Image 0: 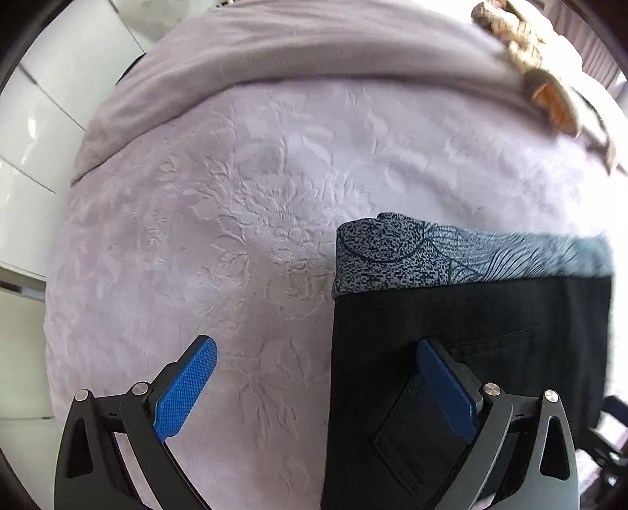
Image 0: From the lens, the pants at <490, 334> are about 13 cm away.
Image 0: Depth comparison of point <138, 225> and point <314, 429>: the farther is point <138, 225>.
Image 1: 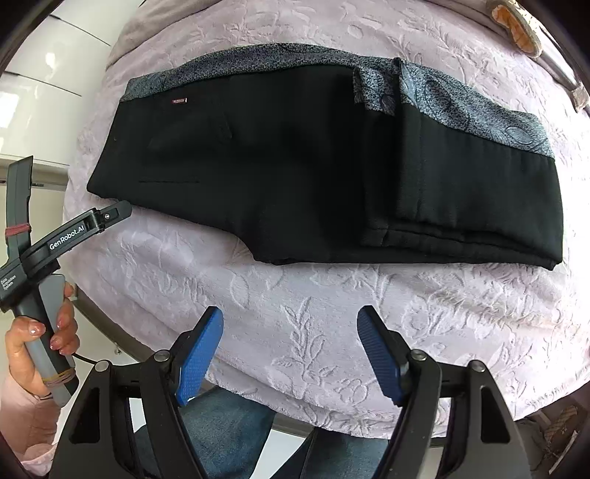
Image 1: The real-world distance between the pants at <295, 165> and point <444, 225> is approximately 11 cm.
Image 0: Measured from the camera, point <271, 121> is 21 cm away.
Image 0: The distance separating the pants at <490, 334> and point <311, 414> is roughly 14 cm.
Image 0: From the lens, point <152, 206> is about 20 cm away.
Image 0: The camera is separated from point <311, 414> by 15 cm.
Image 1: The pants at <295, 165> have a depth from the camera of 15 cm.
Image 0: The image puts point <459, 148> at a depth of 18 cm.
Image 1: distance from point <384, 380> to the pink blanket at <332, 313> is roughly 11 cm
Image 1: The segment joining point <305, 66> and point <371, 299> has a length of 21 cm.
